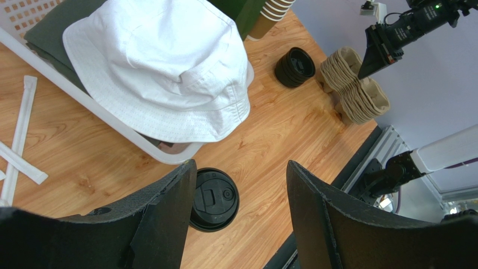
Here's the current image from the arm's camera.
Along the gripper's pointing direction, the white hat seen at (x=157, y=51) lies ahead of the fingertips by 0.19m.
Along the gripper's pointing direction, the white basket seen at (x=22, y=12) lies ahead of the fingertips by 0.29m.
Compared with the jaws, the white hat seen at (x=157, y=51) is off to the left.
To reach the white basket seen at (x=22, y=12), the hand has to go left.
